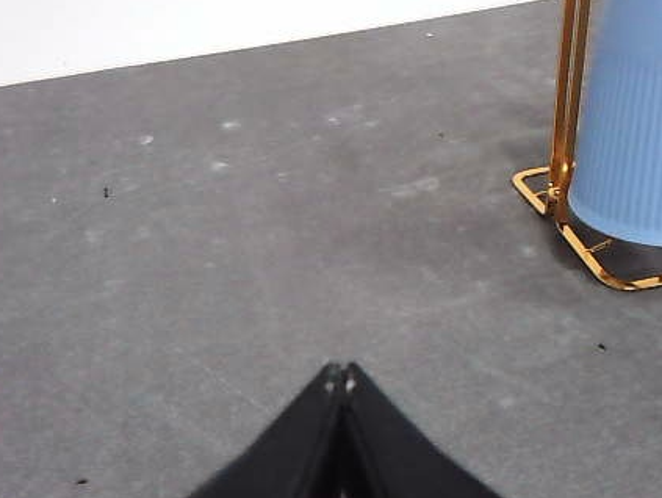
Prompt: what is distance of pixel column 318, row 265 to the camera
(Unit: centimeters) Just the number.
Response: 37.8

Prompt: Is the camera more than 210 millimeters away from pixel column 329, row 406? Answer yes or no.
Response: No.

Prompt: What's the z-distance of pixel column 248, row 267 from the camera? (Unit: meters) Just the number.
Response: 0.382

